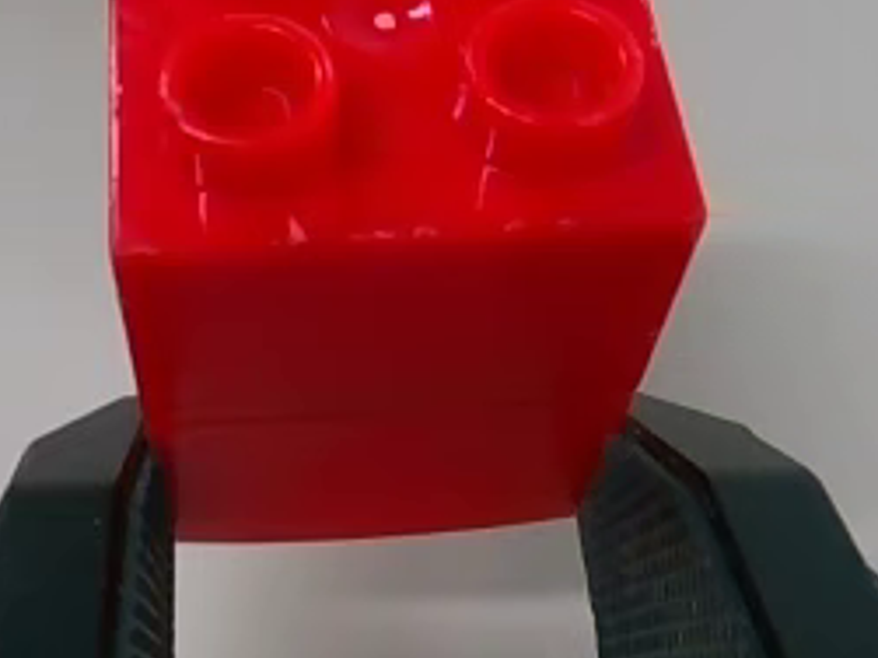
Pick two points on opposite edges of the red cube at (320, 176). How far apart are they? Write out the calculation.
True size ≈ 3.2 cm
Opposite edges: (114, 188), (691, 157)
Apparent size = √((691 − 114)² + (188 − 157)²) = 578 px
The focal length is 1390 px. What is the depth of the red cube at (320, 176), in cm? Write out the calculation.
Distance = focal length × true size / apparent size = 1390 × 3.2 / 578 = 7.7 cm
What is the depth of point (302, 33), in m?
0.078
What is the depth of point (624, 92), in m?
0.075
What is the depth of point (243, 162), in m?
0.075
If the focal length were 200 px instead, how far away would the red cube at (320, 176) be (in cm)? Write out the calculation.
Distance = focal length × true size / apparent size = 200 × 3.2 / 578 = 1.1 cm
